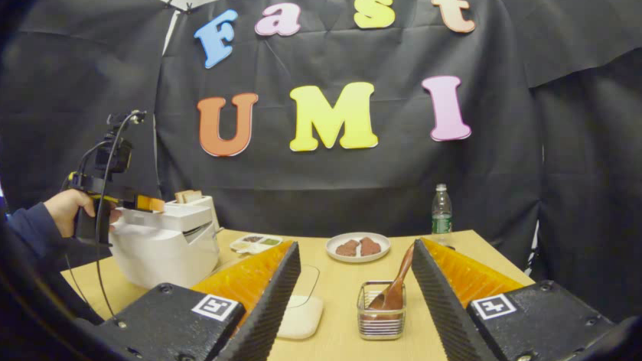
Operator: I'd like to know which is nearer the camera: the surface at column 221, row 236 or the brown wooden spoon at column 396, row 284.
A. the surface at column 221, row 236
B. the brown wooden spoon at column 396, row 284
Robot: B. the brown wooden spoon at column 396, row 284
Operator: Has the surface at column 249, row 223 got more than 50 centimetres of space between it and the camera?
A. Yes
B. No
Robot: A. Yes
